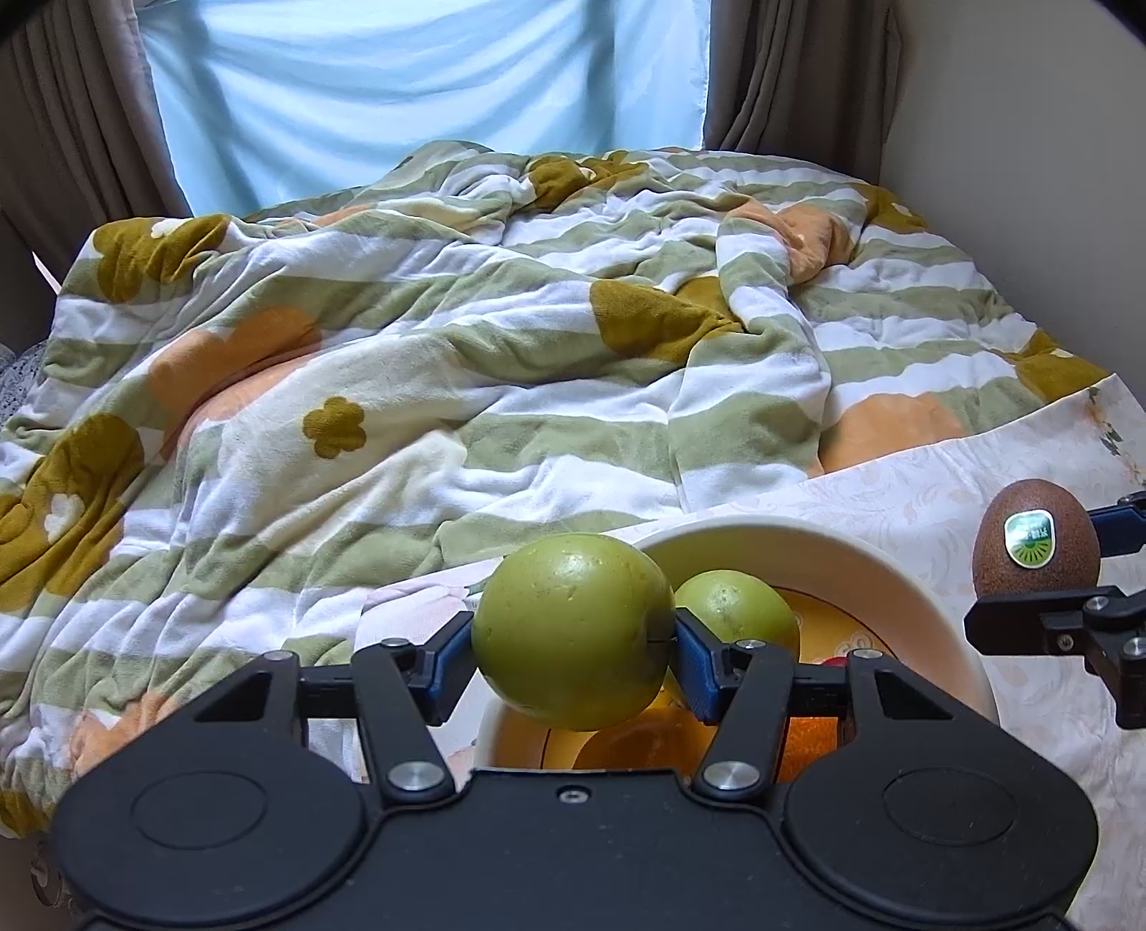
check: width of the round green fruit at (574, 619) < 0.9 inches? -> no
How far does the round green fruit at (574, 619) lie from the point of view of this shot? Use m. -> 0.115 meters, roughly.
